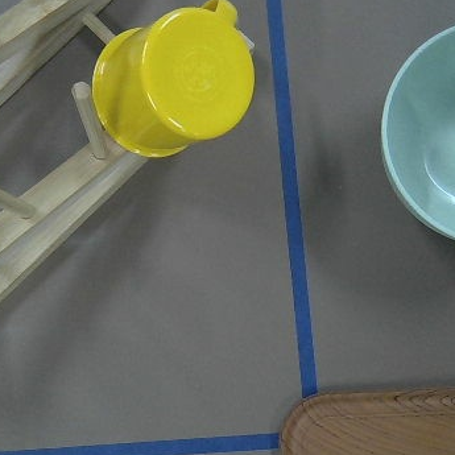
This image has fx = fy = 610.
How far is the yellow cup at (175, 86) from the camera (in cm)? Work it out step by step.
Real span ≈ 6.1 cm
Edge pixels: (152, 26), (197, 141)
Apparent span = sqrt((197 - 152)^2 + (141 - 26)^2) = 123 px
Distance = focal length * real span / apparent span = 610 * 6.1 / 123 = 30.3 cm
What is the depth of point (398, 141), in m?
0.384
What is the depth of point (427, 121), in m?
0.404
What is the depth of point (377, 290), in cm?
40.3
